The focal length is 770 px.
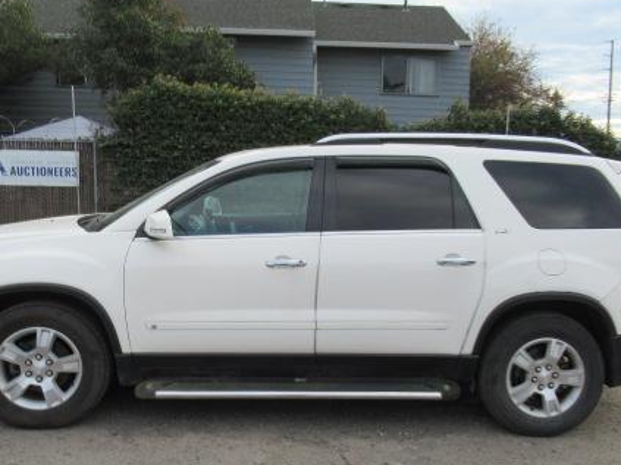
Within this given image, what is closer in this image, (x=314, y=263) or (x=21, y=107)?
(x=314, y=263)

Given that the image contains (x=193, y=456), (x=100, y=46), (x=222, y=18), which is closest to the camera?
(x=193, y=456)

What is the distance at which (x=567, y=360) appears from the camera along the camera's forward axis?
15.6 ft

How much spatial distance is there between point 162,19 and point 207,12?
3.90m

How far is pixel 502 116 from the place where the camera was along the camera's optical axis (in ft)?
47.4

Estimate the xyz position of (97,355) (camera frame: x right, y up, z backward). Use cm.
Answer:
(-129, -75, -466)

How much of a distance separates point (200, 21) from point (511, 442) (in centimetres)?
1772

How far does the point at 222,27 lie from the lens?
796 inches

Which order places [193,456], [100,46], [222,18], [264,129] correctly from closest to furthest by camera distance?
[193,456], [264,129], [100,46], [222,18]

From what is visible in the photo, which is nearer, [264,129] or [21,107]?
[264,129]

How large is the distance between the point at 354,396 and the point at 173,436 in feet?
3.71

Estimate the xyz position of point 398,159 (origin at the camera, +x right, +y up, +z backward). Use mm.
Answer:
(564, 468, -4902)

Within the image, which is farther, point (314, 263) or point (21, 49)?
point (21, 49)

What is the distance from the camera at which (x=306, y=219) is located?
4.77 m

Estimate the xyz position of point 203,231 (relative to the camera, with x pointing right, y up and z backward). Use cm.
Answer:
(-66, 1, -476)

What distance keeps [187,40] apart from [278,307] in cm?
1358

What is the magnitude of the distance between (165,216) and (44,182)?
1115 centimetres

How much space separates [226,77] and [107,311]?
44.0 feet

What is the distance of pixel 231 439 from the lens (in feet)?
15.2

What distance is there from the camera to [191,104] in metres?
14.1

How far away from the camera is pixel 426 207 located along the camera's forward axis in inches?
189

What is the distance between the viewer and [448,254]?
15.2ft

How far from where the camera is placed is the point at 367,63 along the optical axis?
22.0 meters
